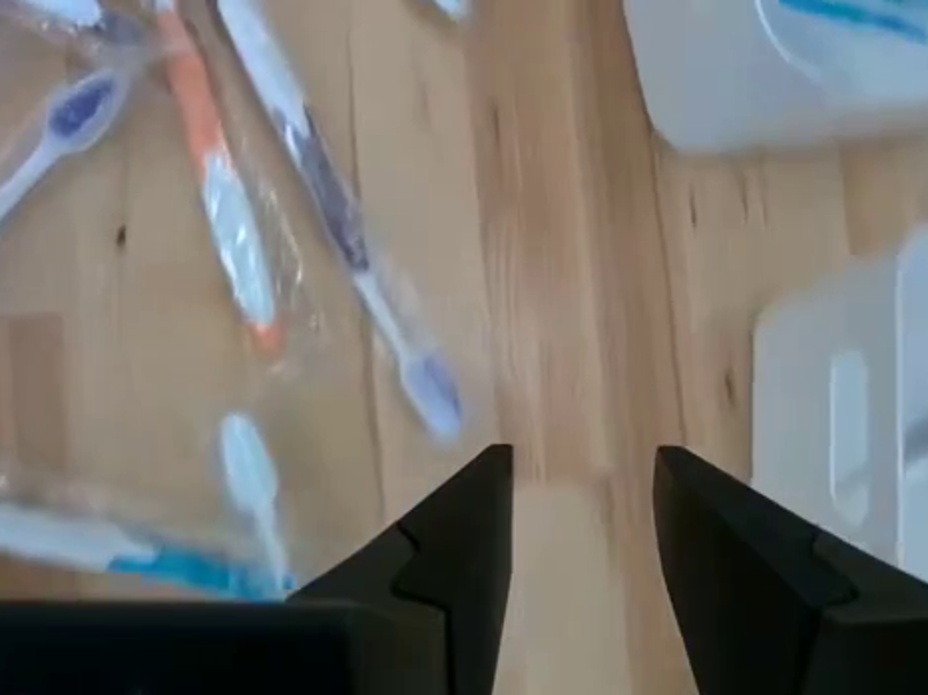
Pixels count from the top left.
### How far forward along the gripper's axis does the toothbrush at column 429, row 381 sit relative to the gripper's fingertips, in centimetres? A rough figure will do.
Only counting the approach direction, the toothbrush at column 429, row 381 is forward of the fingertip plane by 12 centimetres.

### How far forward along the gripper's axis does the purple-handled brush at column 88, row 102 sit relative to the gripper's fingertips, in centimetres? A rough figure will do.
Only counting the approach direction, the purple-handled brush at column 88, row 102 is forward of the fingertip plane by 13 centimetres.

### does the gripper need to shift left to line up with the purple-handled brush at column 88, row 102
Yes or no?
Yes.

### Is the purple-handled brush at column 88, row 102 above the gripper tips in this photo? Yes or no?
Yes.

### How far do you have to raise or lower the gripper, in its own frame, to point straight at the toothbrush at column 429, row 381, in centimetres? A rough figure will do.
The gripper's vertical error to the toothbrush at column 429, row 381, expressed in its own frame, is 3 centimetres down.

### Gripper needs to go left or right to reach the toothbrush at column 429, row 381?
In the photo, the toothbrush at column 429, row 381 is found to the left of the gripper.

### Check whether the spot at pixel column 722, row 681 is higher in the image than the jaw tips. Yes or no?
No.

